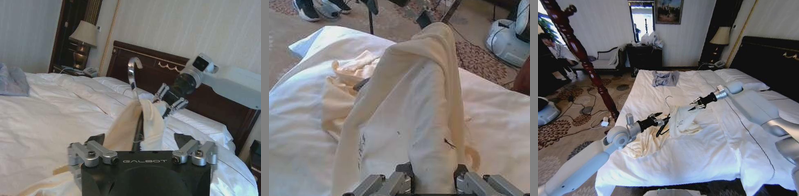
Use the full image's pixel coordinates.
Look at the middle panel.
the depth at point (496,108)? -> roughly 76.1 centimeters
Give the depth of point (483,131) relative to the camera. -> roughly 67.4 centimeters
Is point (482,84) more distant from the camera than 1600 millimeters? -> no
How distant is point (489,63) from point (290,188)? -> roughly 221.1 centimeters
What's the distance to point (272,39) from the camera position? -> roughly 186.8 centimeters
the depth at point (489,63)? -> roughly 238.2 centimeters
